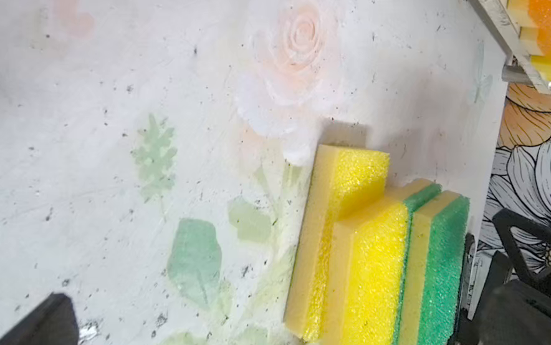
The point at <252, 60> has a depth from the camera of 21.3cm.
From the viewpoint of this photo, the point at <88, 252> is 17.4cm away.
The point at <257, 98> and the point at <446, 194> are 20.7cm apart.
